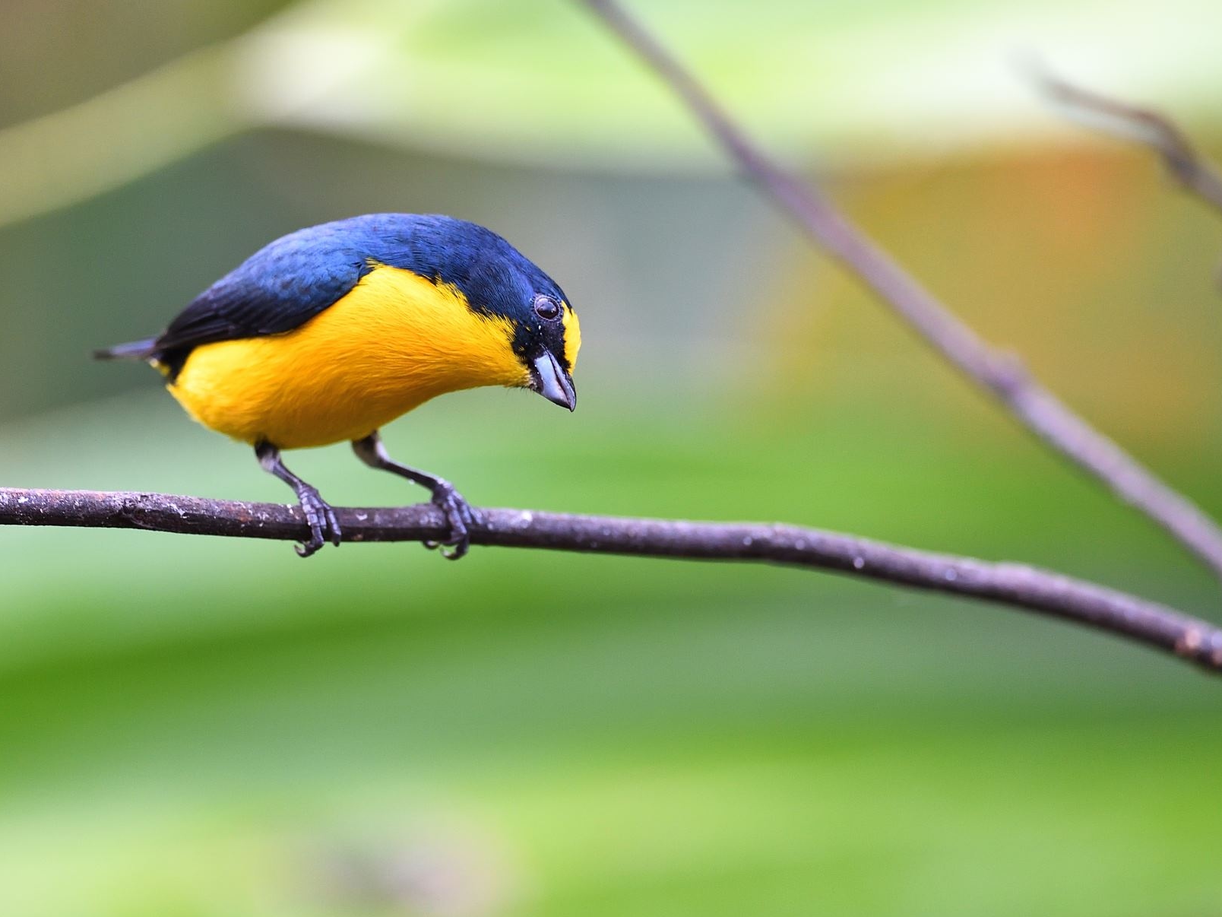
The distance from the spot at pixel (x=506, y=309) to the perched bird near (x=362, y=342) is 35 mm.
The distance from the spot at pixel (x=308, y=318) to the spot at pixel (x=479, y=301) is 45 mm.
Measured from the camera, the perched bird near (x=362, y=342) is 366 mm away.
